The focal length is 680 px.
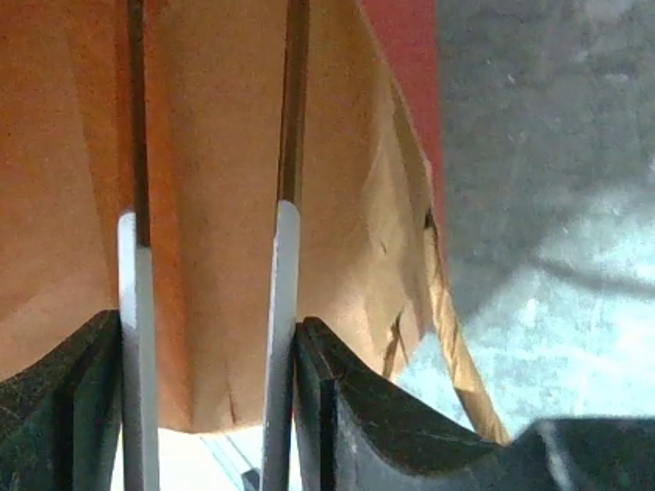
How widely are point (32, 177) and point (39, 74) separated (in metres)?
0.038

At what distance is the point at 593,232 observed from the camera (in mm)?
166

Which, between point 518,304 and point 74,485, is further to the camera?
point 518,304

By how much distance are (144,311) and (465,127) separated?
0.106m

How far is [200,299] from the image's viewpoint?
0.689ft

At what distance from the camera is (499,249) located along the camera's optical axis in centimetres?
19.6

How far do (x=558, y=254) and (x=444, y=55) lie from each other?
61 millimetres

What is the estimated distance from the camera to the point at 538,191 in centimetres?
17.6

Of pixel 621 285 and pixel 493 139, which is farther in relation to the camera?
pixel 493 139

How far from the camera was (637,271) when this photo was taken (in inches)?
6.24

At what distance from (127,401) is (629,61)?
12.1 centimetres

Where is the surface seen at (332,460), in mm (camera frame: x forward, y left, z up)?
(86, 0, -27)

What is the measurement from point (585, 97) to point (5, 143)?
7.18 inches

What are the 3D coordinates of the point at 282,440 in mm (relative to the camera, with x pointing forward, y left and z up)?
(131, 9, -38)

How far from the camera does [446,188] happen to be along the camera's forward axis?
8.19 inches

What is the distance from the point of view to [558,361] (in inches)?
7.42

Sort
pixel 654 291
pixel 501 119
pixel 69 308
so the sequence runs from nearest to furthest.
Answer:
pixel 654 291 → pixel 501 119 → pixel 69 308

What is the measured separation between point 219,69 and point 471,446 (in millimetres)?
156

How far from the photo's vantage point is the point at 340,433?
85mm

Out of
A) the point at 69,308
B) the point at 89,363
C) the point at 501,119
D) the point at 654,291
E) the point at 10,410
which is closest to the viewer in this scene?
the point at 10,410

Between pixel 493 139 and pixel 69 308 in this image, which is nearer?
pixel 493 139

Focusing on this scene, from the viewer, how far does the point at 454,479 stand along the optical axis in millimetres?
45

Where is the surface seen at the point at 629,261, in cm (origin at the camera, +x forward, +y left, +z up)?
(15.9, -6.6, -0.4)
